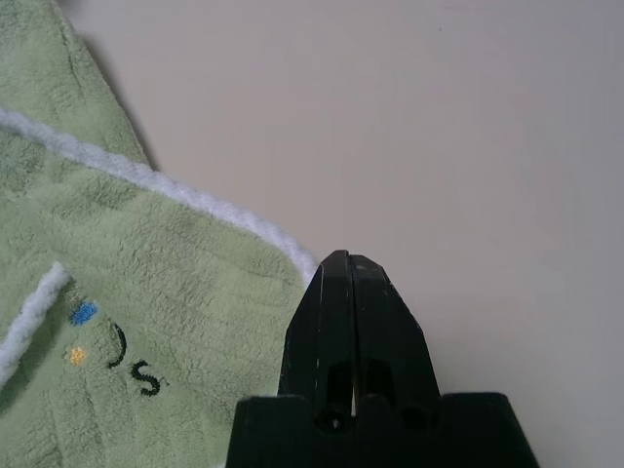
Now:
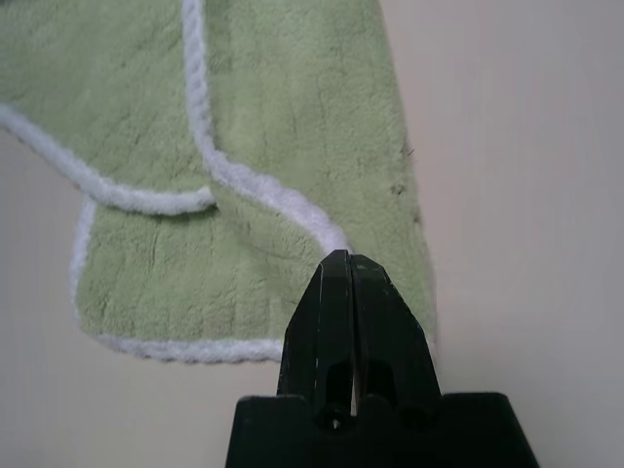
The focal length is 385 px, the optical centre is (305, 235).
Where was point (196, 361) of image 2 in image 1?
out of view
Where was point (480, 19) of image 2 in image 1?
[244, 114]
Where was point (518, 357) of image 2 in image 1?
hidden
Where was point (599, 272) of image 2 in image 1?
hidden
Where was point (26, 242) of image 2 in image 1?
out of view
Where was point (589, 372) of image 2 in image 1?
hidden
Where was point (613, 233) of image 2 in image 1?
[408, 278]
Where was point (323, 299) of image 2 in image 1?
on the gripper
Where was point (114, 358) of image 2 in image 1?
out of view
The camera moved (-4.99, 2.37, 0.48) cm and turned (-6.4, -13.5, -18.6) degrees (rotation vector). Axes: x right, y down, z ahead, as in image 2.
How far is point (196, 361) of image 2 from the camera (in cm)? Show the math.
Match in image 1: out of view, so can't triangulate
Estimated depth ≈ 15.2 cm
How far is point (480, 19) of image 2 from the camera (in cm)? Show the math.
Match in image 1: (244, 114)
Lens distortion: small
Without the rotation = (244, 114) rotated by (6.4, 13.5, 18.6) degrees = (384, 66)
Disparity in x = 384 - 480 = -96 px
Pixels from centre = 384 - 305 = 79 px
Depth = (focal length * move right - pixels from centre * move ahead) / disparity = (385 * (-4.99) - 79 * 0.48) / (-96) = (-1921.15 - 37.92) / (-96) = -1959.07 / (-96) = 20.4 cm
